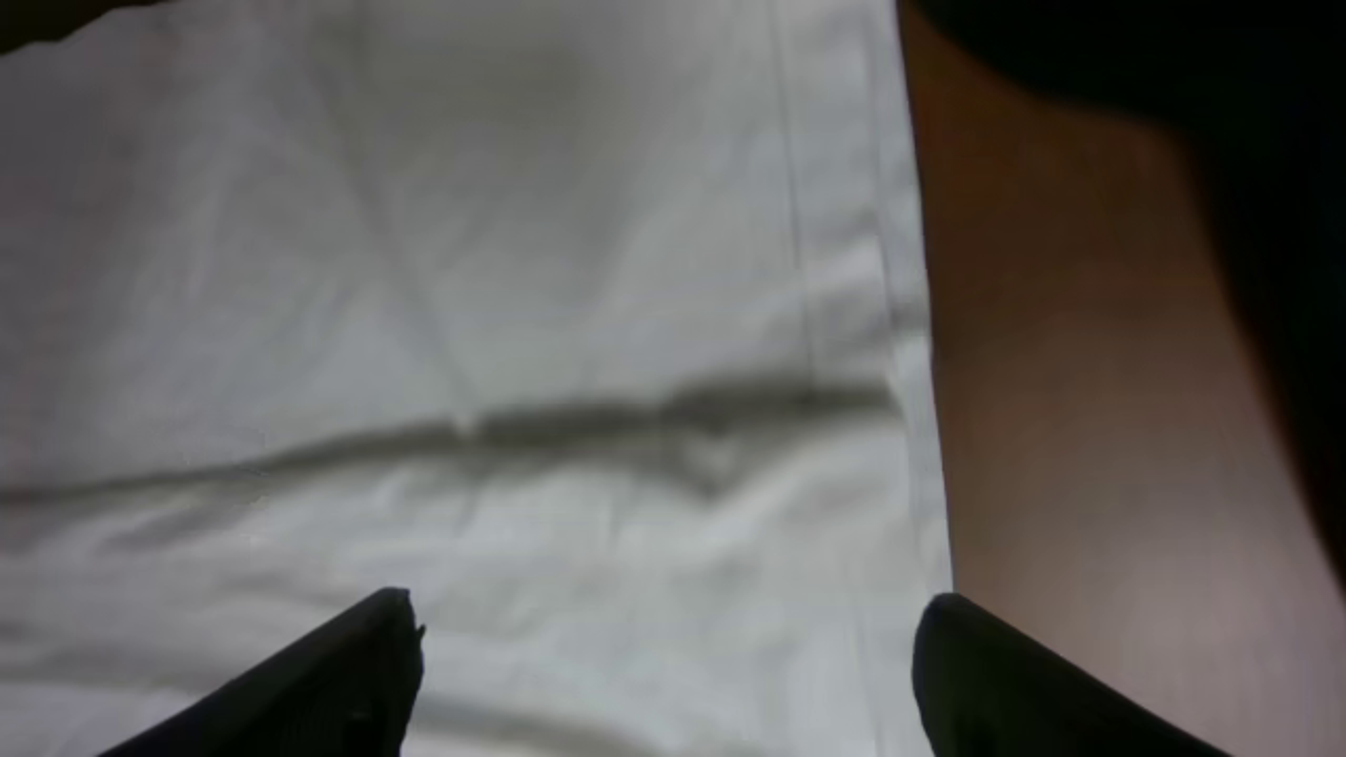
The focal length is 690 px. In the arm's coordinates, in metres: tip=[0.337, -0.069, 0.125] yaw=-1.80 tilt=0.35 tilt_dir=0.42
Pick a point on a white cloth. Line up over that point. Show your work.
White cloth: at (474, 251)
Where the gripper would land: (757, 426)
Error right in the picture ≈ -0.098 m
Error up in the picture ≈ 0.056 m
Picture right, in the arm's axes = (cos(yaw), sin(yaw)) = (cos(-1.80), sin(-1.80)) = (-0.227, -0.974)
Picture up, in the arm's axes = (-sin(yaw), cos(yaw)) = (0.974, -0.227)
Move = error right × picture right + error up × picture up = -0.098 × (-0.227, -0.974) + 0.056 × (0.974, -0.227) = (0.077, 0.083) m
New position = tip + move = (0.337, -0.069) + (0.077, 0.083) = (0.414, 0.014) m
Length of the move = √(0.077² + 0.083²) = 0.113 m
Lined up to begin with (within 0.02 m)? 0.113 ≥ 0.02, so no
